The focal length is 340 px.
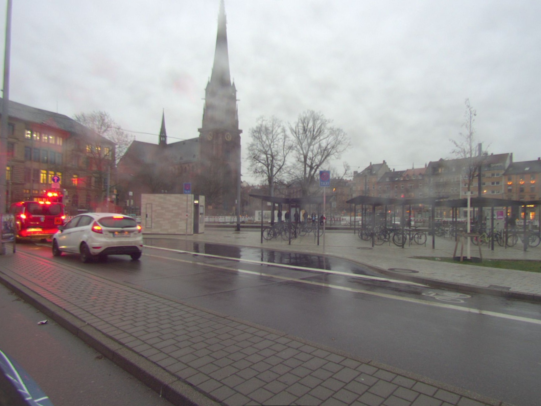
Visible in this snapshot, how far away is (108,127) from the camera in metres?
67.1

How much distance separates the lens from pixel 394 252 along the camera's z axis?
15.1m

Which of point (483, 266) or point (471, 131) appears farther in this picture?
point (471, 131)

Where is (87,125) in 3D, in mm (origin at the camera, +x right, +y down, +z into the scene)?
(-33841, -13942, 63502)

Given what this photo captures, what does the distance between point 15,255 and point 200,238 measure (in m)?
11.5

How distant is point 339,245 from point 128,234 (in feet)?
36.9

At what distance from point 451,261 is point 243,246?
8.77 m

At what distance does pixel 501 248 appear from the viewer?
1697 centimetres

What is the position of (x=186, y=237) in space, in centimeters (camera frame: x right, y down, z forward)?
(-574, 229, 2339)

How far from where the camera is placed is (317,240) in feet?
67.5

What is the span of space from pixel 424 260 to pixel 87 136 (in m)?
71.8

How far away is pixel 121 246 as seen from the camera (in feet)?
32.4

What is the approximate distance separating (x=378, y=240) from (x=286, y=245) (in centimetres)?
499

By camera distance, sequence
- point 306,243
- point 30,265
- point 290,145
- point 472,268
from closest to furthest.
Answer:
point 30,265, point 472,268, point 306,243, point 290,145

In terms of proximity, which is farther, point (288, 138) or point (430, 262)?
point (288, 138)

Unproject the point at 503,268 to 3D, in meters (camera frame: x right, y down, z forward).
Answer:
(7.21, 1.96, 10.23)

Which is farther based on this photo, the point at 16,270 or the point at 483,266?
the point at 483,266

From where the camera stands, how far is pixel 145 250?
10619mm

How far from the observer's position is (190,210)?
2342 centimetres

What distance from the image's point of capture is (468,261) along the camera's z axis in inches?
456

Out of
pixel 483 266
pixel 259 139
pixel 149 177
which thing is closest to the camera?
pixel 483 266

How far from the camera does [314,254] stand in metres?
12.9

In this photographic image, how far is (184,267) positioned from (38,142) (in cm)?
6936
